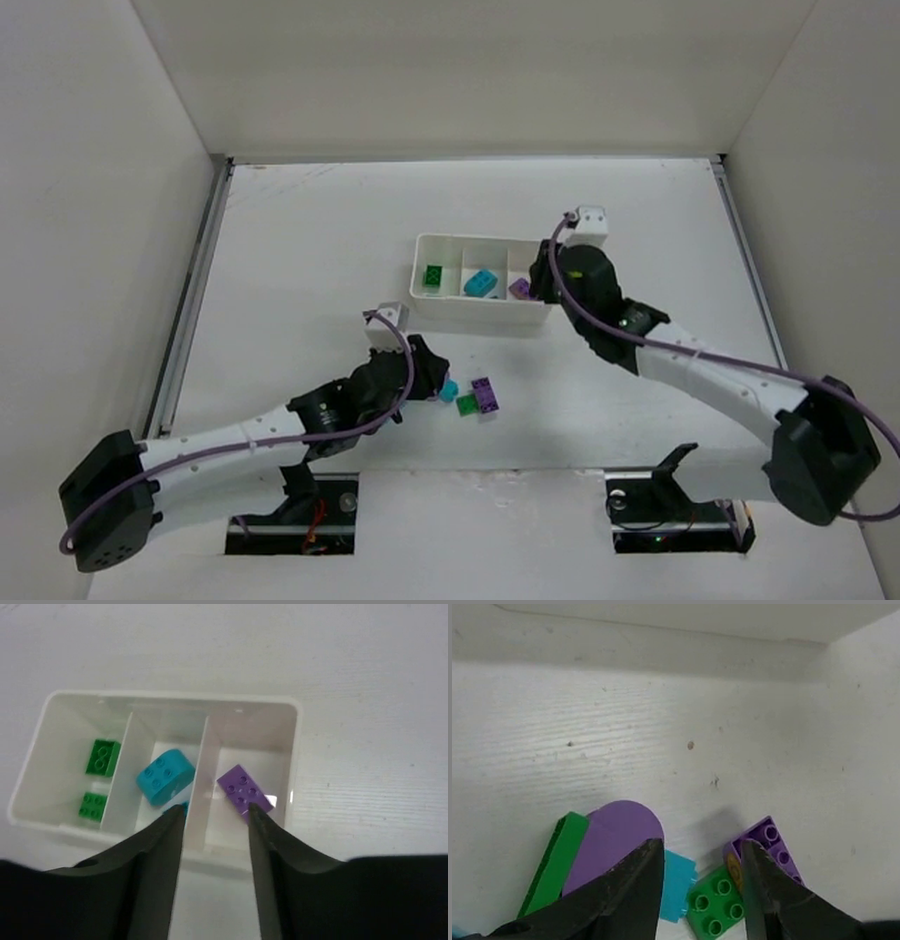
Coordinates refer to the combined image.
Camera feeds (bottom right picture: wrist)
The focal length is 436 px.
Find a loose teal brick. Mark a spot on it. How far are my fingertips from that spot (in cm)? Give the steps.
Where the fingertips would meet: at (707, 849), depth: about 14.9 cm
Loose teal brick: at (678, 884), depth: about 21.3 cm
Forward = object depth - fingertip depth = 21.3 - 14.9 = 6.4 cm
Right of the fingertips: about -1.7 cm
Down from the fingertips: about 2.5 cm
Distance = sqrt(forward^2 + right^2 + down^2) = sqrt(6.4^2 + (-1.7)^2 + 2.5^2) = 7.1 cm
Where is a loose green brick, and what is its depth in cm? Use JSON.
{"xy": [717, 907], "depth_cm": 24.6}
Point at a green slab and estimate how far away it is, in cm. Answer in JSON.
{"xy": [550, 876], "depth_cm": 18.5}
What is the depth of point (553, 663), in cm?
22.9
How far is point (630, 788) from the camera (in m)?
0.24
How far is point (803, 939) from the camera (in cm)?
6.6
